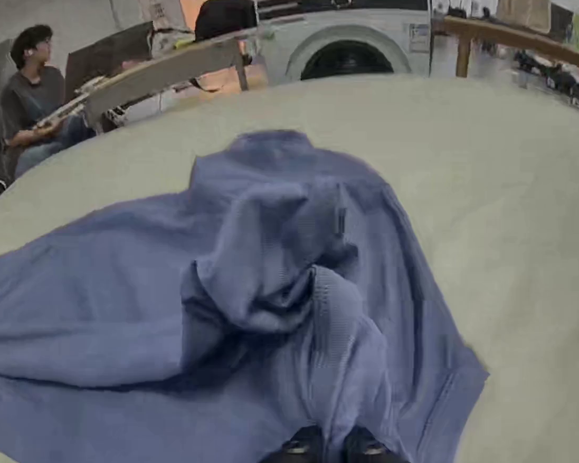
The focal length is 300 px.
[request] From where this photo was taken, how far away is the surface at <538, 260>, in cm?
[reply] 17.1 centimetres.
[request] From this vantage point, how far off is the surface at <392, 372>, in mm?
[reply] 122 millimetres.
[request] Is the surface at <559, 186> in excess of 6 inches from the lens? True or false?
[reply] True.
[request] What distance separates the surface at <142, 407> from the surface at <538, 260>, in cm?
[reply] 28.5 centimetres.
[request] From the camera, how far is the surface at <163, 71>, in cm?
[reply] 98.9 centimetres.
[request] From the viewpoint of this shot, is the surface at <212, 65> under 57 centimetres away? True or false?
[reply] False.
